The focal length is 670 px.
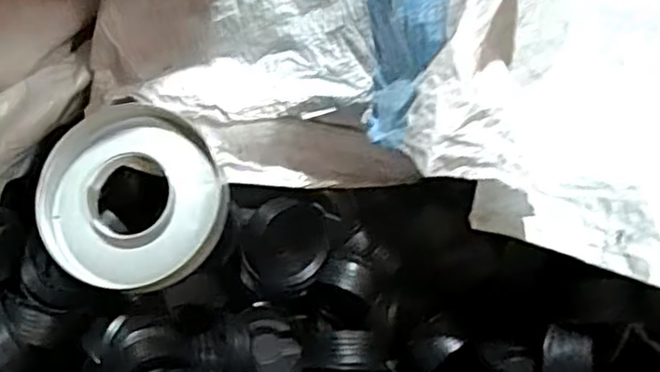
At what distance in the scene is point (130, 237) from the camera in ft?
1.764

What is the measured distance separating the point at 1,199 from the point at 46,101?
105 millimetres

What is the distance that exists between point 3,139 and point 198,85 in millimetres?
187

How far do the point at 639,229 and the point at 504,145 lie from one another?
0.369 feet

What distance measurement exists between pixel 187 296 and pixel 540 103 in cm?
34.7

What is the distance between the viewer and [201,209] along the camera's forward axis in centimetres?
59.7

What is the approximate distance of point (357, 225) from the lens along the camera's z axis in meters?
0.621

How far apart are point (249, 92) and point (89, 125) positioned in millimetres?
144

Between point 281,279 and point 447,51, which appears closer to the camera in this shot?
point 447,51

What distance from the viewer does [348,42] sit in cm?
52.9

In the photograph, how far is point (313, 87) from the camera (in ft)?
1.786

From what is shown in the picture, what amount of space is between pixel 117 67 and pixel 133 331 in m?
0.232

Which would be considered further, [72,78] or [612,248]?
[72,78]

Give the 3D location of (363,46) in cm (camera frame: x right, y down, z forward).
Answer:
(2.3, -10.7, 52.5)

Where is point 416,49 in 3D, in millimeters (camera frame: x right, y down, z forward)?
(55, -89, 452)

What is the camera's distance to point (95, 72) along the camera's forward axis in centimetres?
58.1

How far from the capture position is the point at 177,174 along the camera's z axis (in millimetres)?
587

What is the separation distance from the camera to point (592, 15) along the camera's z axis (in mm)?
563

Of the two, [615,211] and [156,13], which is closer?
[615,211]

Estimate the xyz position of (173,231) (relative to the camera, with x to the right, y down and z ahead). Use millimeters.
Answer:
(-144, 41, 596)

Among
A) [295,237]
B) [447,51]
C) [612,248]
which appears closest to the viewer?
[447,51]

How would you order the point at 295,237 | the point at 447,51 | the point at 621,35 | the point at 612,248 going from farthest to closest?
the point at 295,237
the point at 621,35
the point at 612,248
the point at 447,51

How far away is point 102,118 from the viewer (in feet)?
1.847
